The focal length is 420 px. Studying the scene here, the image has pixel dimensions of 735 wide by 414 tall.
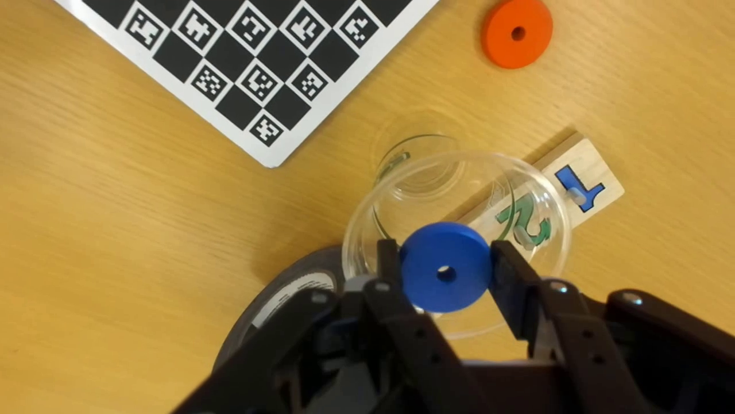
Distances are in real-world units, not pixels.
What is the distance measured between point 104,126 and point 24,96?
44 mm

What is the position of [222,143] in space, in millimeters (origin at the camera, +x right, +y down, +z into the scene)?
(-91, -41, 262)

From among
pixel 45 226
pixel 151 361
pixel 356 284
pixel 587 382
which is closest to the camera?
pixel 587 382

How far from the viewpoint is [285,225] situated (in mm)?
293

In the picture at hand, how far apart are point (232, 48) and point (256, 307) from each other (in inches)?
6.61

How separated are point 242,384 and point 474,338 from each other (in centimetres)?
31.0

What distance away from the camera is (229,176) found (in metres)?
0.27

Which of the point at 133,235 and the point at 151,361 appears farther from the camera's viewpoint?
the point at 151,361

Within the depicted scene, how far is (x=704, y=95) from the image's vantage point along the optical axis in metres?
0.26

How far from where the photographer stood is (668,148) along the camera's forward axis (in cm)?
27.2

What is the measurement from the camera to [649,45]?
0.24 meters

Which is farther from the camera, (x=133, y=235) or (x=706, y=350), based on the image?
(x=133, y=235)

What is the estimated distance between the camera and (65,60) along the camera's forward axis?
23.6 cm

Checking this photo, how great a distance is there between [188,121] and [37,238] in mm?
147

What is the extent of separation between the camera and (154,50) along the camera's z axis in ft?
0.75

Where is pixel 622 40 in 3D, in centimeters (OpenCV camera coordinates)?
(14.4, -9.6, 23.9)

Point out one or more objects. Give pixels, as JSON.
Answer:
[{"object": "blue ring", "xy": [448, 296]}]

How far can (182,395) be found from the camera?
0.38m
